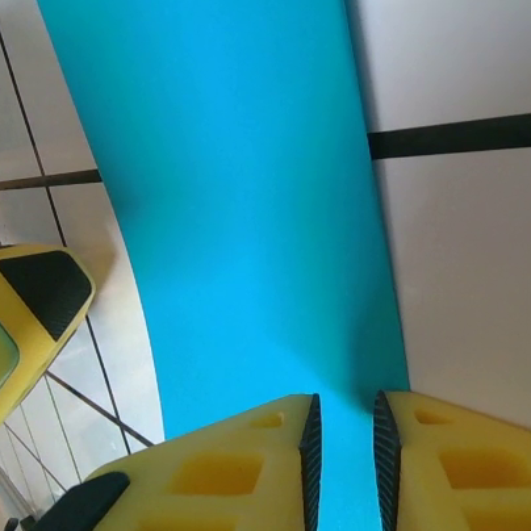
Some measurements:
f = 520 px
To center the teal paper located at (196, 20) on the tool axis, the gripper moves 3 centimeters to the left and 6 centimeters up.
